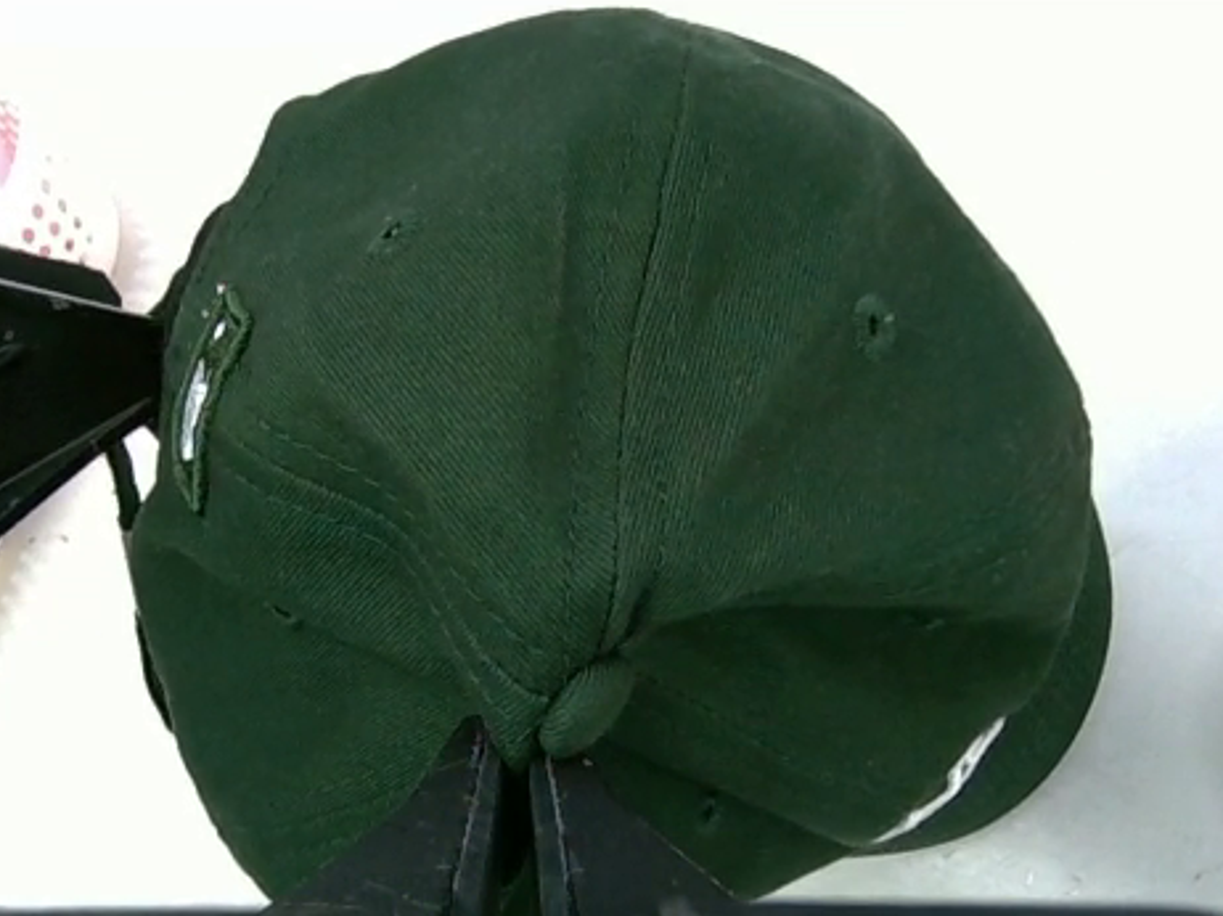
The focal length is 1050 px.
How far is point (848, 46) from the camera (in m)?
0.406
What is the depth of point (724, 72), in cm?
13.9
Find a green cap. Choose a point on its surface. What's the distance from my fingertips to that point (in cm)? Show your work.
Where the fingertips would meet: pixel (498, 726), depth ~ 14.9 cm
Green cap: pixel (615, 419), depth ~ 12.6 cm
Ahead = object depth - fingertip depth = 12.6 - 14.9 = -2.3 cm
Right of the fingertips ~ 1.5 cm
Down from the fingertips ~ -4.0 cm
Distance = sqrt(ahead**2 + right**2 + down**2) = sqrt((-2.3)**2 + 1.5**2 + (-4.0)**2) = 4.9 cm
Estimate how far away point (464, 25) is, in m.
0.471
